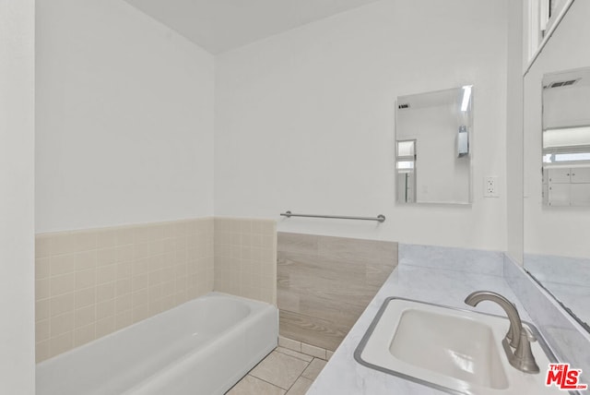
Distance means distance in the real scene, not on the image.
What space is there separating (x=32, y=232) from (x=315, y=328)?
1708mm

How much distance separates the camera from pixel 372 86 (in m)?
1.80

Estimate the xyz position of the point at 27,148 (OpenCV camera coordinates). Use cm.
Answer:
(-96, -18, 96)

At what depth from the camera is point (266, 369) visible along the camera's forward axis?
1.83 metres

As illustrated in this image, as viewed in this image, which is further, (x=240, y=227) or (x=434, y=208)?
(x=240, y=227)

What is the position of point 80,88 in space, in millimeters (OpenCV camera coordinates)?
(-1247, -636, 1567)

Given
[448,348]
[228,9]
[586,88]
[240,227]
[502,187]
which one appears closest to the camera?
[586,88]

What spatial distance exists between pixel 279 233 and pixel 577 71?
1775 millimetres

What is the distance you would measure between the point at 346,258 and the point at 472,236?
2.51ft

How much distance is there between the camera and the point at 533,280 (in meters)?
1.02

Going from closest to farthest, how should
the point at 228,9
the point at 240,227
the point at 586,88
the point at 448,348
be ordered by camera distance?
1. the point at 586,88
2. the point at 448,348
3. the point at 228,9
4. the point at 240,227

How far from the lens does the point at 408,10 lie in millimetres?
1699

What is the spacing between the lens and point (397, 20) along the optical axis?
1733 mm

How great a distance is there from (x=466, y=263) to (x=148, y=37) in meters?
2.55

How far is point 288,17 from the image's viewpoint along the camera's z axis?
76.8 inches

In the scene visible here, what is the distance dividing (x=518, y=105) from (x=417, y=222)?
30.2 inches

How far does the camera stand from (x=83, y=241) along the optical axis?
1.55 metres

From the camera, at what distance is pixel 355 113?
185 cm

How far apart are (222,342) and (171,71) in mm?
1982

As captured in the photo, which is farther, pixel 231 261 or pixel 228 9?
pixel 231 261

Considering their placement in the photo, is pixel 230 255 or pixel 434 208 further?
pixel 230 255

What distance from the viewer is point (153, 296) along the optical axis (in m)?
1.94

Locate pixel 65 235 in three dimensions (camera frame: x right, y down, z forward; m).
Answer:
(-1.25, 0.21, 1.48)
